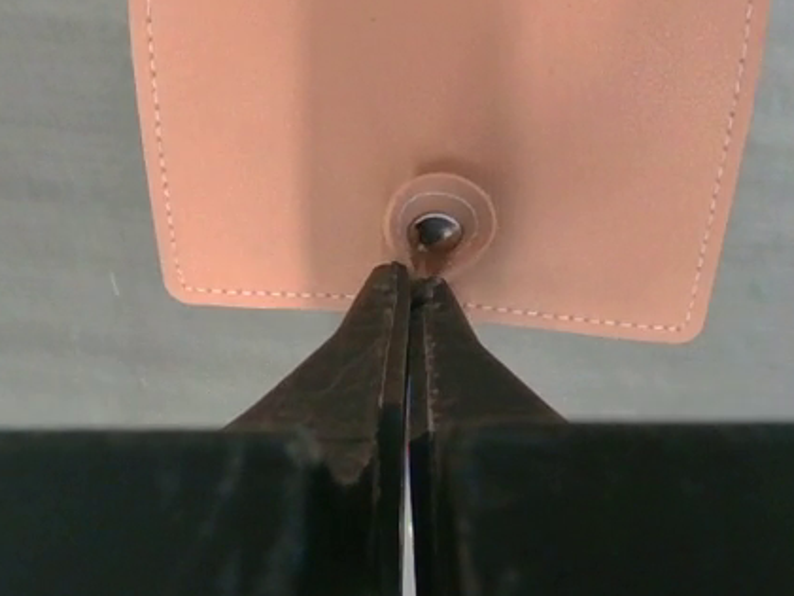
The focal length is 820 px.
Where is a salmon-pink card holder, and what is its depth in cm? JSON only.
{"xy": [448, 87], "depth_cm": 13.5}
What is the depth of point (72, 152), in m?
0.174
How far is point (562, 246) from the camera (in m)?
0.143
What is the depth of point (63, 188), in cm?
17.8
